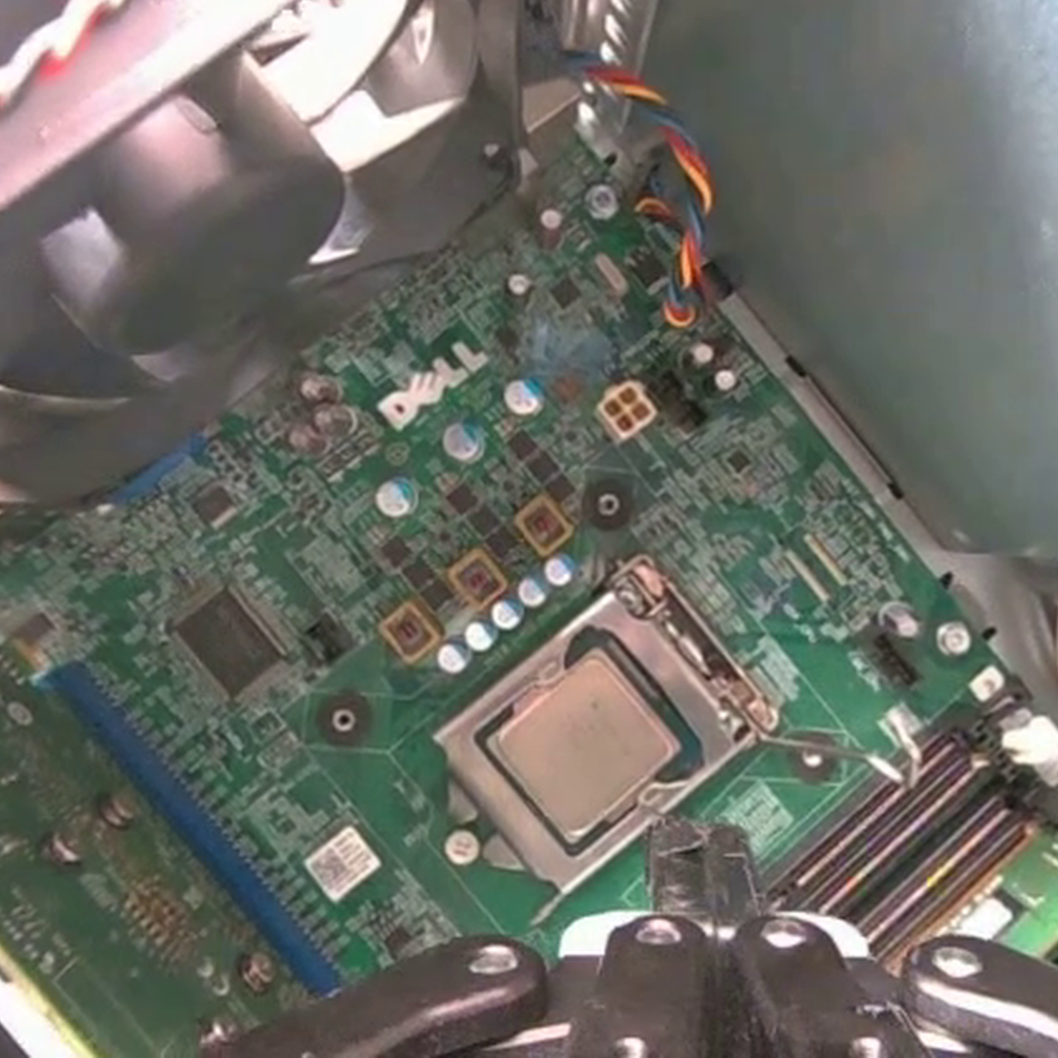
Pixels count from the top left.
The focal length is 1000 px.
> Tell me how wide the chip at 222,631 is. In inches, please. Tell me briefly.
Width-wise, the chip at 222,631 comes in at 0.8in.
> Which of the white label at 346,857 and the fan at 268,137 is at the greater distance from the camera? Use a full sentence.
In this photo, of the white label at 346,857 and the fan at 268,137, the more distant one is the white label.
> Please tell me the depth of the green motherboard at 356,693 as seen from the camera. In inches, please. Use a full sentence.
By my estimate, the green motherboard at 356,693 is 8.7in from the camera.
